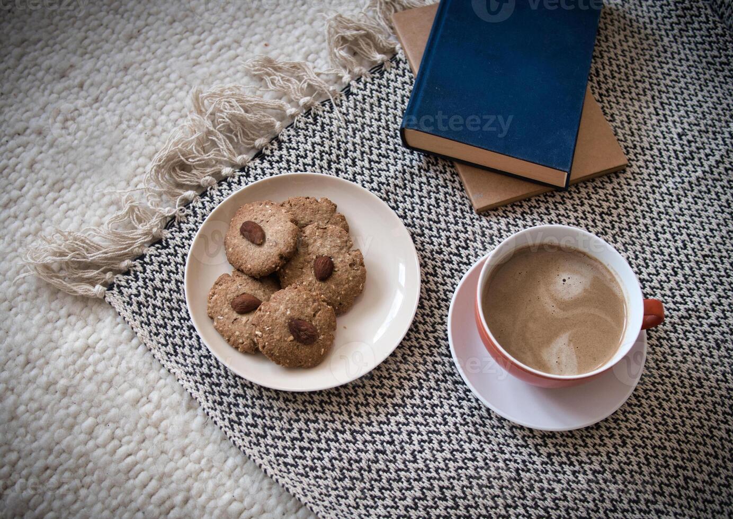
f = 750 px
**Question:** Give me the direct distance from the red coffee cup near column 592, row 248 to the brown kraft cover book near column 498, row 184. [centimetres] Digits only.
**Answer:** 10.6

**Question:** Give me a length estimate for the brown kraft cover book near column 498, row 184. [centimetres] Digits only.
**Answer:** 19.3

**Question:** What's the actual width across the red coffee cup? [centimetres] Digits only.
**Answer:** 12.0

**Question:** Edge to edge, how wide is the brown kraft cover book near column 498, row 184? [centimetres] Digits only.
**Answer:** 12.4

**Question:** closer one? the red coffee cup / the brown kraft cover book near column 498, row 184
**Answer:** red coffee cup

